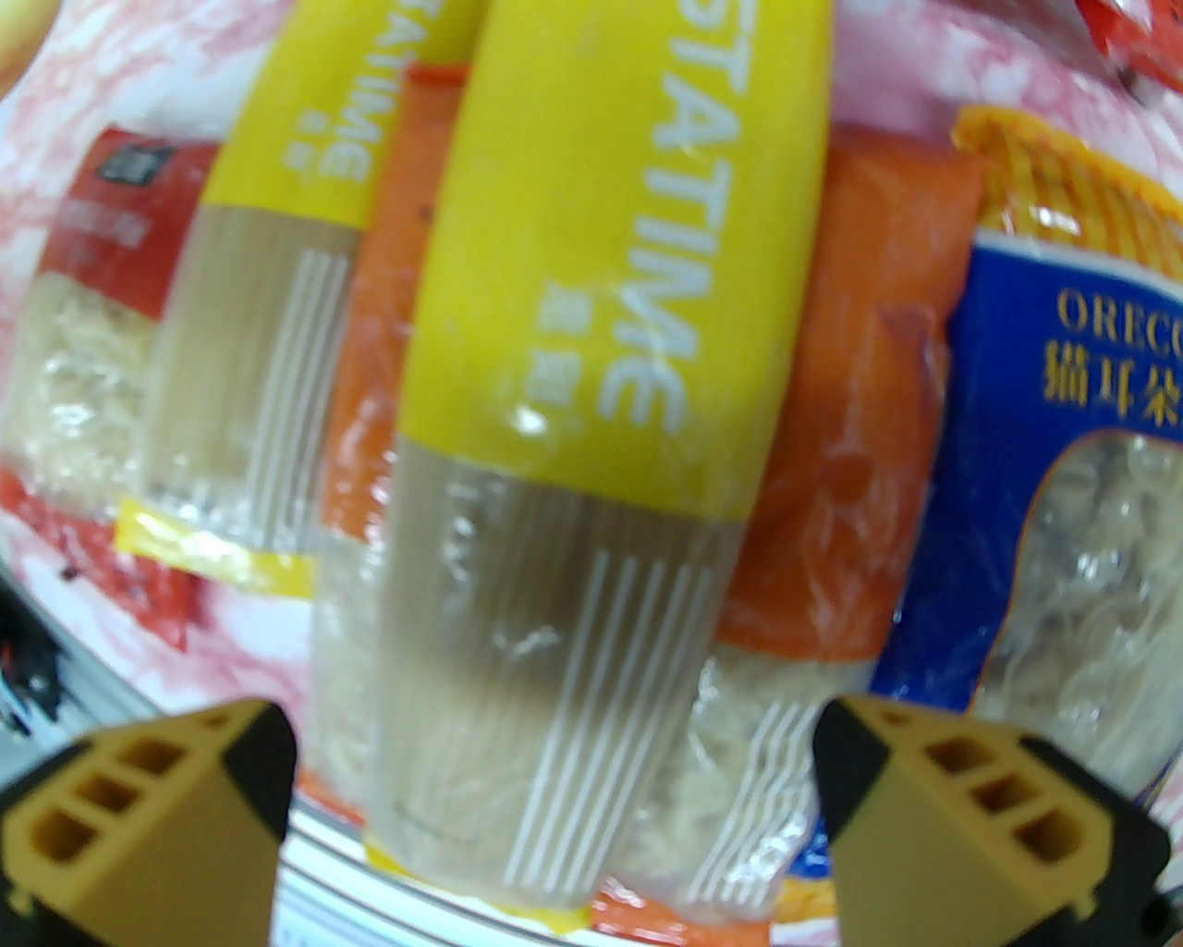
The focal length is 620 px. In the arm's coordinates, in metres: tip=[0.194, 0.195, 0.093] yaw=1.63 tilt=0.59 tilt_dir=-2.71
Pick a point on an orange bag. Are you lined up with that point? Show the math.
Orange bag: at (728, 814)
Where the gripper would land: (605, 687)
Gap right in the image ≈ 0.031 m
Gap up in the image ≈ -0.049 m
Image right, in the arm's axes = (cos(yaw), sin(yaw)) = (cos(1.63), sin(1.63)) = (-0.059, 0.998)
Image up, in the arm's axes = (-sin(yaw), cos(yaw)) = (-0.998, -0.059)
Move = gap right * image right + gap up * image up = 0.031 * (-0.059, 0.998) + (-0.049) * (-0.998, -0.059) = (0.047, 0.034) m
Target = tip + move = (0.194, 0.195) + (0.047, 0.034) = (0.241, 0.229) m
Distance to move = sqrt(0.047^2 + 0.034^2) = 0.058 m
Lined up (within 0.02 m)? 0.058 >= 0.02, so no
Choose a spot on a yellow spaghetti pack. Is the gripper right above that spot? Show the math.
Yellow spaghetti pack: at (224, 504)
Where the gripper would land: (605, 687)
Gap right in the image ≈ -0.126 m
Gap up in the image ≈ 0.039 m
Image right, in the arm's axes = (cos(yaw), sin(yaw)) = (cos(1.63), sin(1.63)) = (-0.059, 0.998)
Image up, in the arm's axes = (-sin(yaw), cos(yaw)) = (-0.998, -0.059)
Move = gap right * image right + gap up * image up = -0.126 * (-0.059, 0.998) + 0.039 * (-0.998, -0.059) = (-0.031, -0.128) m
Target = tip + move = (0.194, 0.195) + (-0.031, -0.128) = (0.163, 0.067) m
Distance to move = sqrt((-0.031)^2 + (-0.128)^2) = 0.132 m
Lined up (within 0.02 m)? 0.132 >= 0.02, so no
